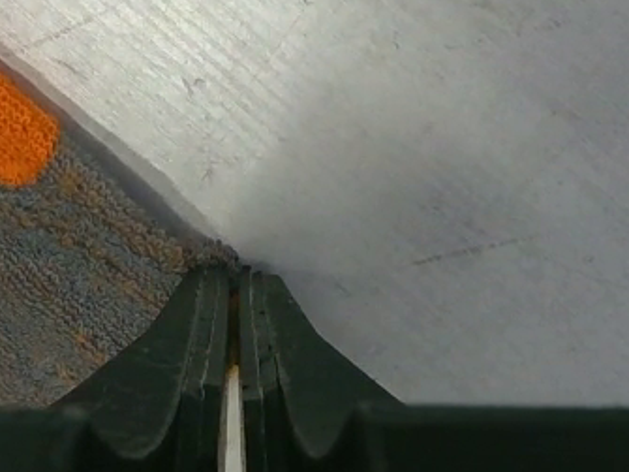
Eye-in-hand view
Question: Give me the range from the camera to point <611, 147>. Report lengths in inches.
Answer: 5.0

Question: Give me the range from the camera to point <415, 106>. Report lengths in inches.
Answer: 5.1

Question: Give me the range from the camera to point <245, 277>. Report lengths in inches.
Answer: 5.6

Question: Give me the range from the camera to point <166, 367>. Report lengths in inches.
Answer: 3.5

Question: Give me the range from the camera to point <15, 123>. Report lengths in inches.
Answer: 5.6

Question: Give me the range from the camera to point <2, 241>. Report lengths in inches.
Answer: 6.1

